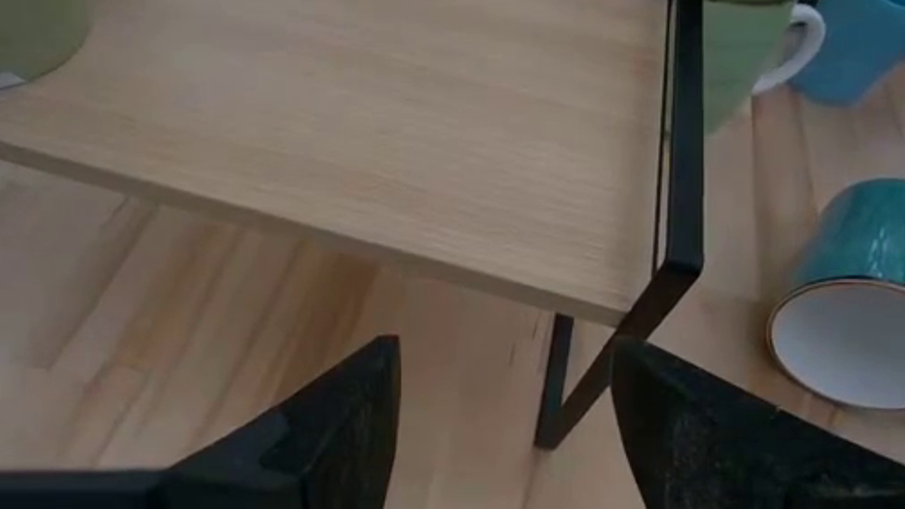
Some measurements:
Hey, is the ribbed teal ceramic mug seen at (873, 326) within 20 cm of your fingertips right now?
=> no
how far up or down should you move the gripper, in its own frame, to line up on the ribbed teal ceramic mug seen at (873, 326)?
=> down: 8.2 cm
